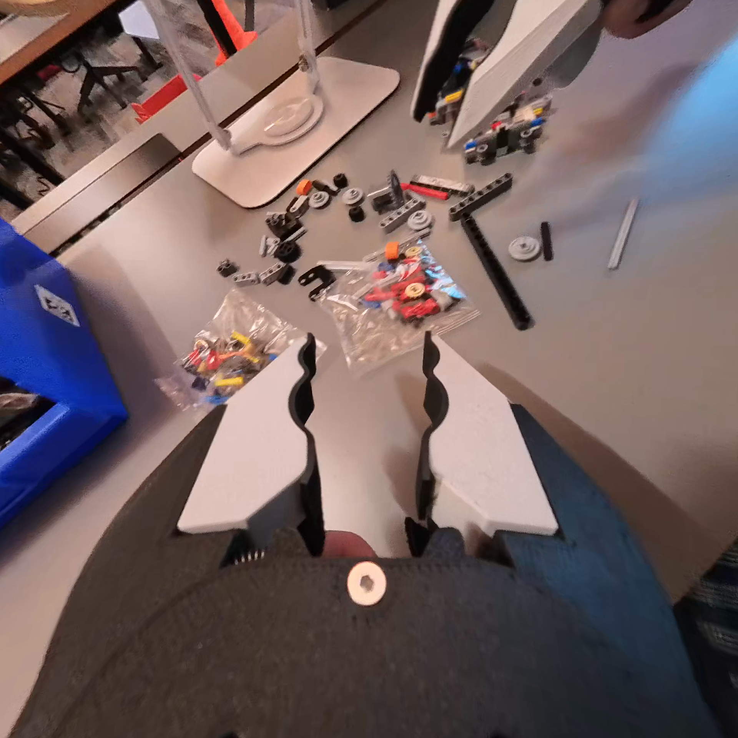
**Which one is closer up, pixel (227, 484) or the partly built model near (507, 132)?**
pixel (227, 484)

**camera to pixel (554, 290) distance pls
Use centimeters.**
19.7 cm

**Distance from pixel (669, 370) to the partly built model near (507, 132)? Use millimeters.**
205 mm

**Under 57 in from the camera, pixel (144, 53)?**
no

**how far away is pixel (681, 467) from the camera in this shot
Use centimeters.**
14.6 cm

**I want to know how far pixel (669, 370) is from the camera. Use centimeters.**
16.3 cm

